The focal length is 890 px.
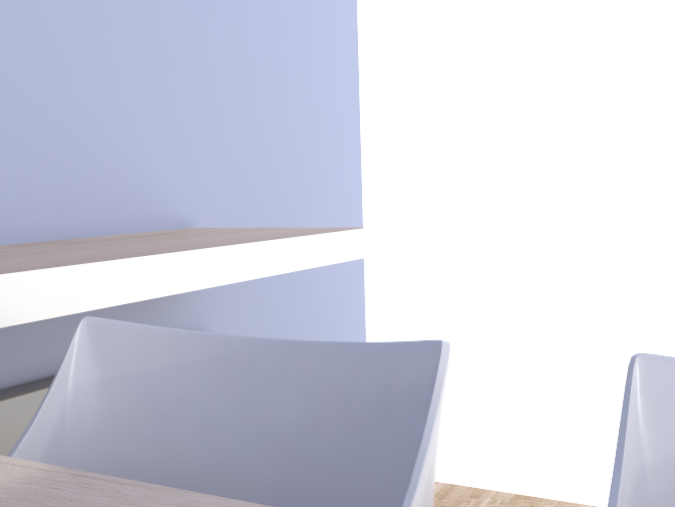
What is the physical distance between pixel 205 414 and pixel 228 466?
6cm

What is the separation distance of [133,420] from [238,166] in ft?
4.34

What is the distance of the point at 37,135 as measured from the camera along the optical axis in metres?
1.65

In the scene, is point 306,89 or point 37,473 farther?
point 306,89

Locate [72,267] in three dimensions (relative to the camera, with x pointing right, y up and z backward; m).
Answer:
(-0.33, -0.02, -1.11)

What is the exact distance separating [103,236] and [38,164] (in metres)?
0.22

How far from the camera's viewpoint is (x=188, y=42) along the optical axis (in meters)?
2.04

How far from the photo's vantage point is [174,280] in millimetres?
1288

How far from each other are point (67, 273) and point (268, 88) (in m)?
1.34

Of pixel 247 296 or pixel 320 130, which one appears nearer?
pixel 247 296

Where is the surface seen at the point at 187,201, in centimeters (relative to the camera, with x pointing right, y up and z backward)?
(-35, 12, -205)

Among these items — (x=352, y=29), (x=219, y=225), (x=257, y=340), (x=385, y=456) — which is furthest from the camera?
(x=352, y=29)

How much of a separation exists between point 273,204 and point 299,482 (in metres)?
1.53

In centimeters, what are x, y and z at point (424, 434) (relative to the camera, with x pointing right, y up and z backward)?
(7, -15, -75)

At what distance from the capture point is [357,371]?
2.86 ft

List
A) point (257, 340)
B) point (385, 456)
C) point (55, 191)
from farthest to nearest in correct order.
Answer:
point (55, 191) → point (257, 340) → point (385, 456)

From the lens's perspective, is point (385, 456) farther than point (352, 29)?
No

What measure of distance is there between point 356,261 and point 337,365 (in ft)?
6.34

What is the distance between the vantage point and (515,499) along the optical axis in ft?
8.68

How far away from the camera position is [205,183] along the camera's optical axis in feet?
6.93

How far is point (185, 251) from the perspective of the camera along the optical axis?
131 cm

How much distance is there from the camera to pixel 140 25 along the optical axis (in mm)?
1897

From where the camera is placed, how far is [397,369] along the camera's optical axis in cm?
83
